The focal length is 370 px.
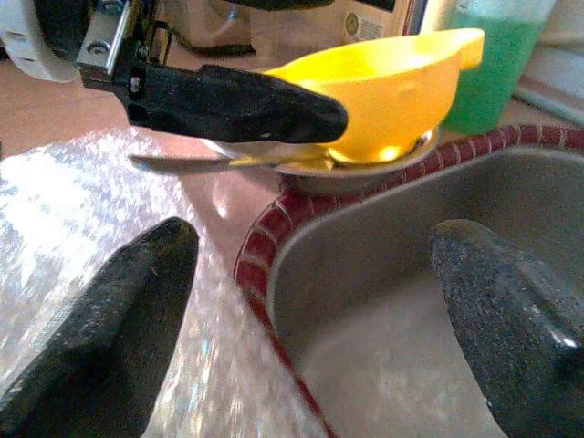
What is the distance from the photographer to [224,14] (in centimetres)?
38.2

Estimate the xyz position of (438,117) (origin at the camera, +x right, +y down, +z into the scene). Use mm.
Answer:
(87, -56, 214)

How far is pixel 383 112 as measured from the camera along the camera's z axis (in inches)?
7.61

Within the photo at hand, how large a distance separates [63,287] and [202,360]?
65mm

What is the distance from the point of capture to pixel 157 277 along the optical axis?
0.073m

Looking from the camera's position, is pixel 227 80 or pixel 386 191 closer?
pixel 227 80

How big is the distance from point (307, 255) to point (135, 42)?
6.11 inches

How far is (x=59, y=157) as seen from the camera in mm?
215

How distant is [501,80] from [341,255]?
0.580 feet

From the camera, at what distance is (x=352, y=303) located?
317mm

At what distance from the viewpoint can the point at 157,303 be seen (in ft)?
0.238

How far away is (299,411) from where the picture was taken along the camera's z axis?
11.6 cm

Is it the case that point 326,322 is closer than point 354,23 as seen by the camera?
Yes

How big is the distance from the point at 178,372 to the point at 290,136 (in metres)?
0.096

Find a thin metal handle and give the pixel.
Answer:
[182, 161]

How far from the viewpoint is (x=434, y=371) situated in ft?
1.028

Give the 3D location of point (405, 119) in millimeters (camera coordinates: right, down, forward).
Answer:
(63, -51, 199)
